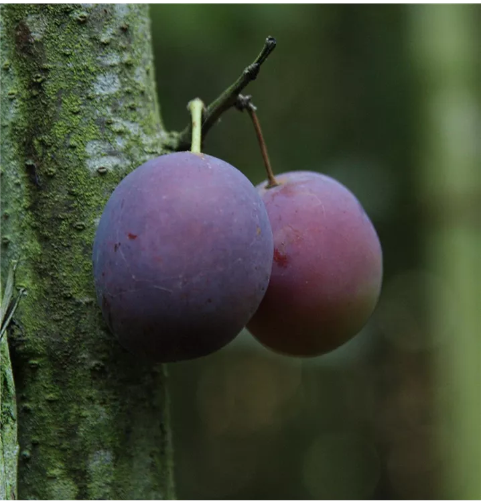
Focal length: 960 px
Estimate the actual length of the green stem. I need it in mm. 12 mm
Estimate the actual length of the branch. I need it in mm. 30 mm
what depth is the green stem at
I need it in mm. 202 mm
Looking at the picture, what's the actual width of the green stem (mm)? 2 mm
